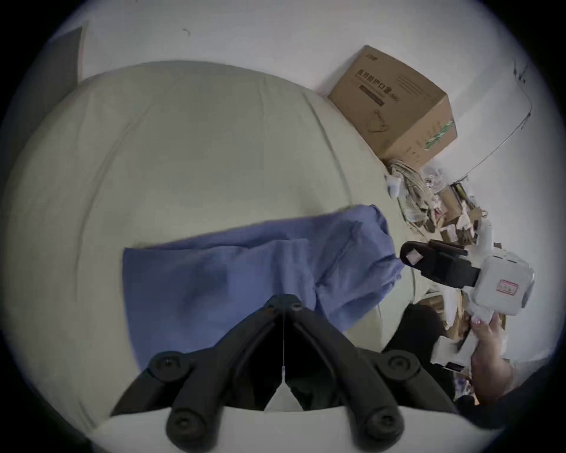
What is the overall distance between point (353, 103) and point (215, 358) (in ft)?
3.660

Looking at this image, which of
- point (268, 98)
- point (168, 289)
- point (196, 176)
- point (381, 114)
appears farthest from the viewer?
point (381, 114)

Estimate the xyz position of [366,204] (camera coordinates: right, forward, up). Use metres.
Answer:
(0.215, 0.397, 0.059)

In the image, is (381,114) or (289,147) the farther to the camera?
(381,114)

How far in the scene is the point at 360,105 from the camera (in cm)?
70.5

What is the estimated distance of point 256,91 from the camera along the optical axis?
44.7cm

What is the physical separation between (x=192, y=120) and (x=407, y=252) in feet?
1.484

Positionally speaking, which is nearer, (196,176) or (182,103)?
(196,176)

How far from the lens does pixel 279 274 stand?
20.2 cm

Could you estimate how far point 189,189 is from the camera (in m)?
0.205

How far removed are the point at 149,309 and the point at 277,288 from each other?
151 mm

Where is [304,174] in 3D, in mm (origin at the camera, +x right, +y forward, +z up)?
(42, 328, 108)

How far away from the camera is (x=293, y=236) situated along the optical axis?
242 millimetres

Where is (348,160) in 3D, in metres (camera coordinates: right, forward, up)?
(0.201, 0.467, 0.206)

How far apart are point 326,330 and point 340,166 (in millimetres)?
438

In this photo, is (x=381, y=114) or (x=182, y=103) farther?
(x=381, y=114)

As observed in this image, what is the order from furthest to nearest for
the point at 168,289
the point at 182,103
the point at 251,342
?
the point at 182,103 → the point at 168,289 → the point at 251,342

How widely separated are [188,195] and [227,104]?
306 mm

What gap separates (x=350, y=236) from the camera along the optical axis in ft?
0.894

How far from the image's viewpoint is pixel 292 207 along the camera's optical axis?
0.273 meters

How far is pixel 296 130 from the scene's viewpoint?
0.408 m

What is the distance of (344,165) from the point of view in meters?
0.435

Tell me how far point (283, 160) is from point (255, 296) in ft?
0.835
